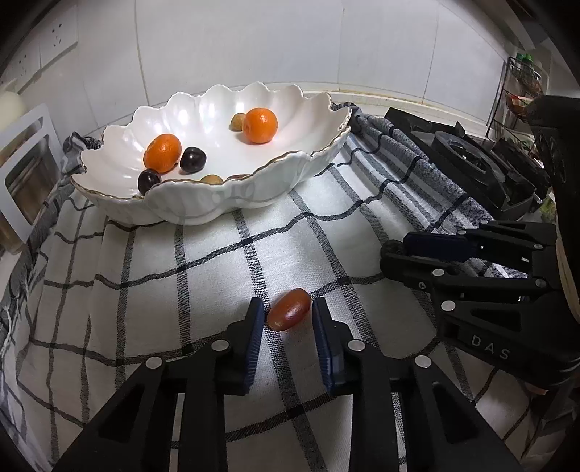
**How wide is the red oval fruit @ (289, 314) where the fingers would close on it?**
1.8 cm

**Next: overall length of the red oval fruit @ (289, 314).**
3.0 cm

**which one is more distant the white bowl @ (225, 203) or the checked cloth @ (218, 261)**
the checked cloth

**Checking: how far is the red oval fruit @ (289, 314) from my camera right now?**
12.0 cm

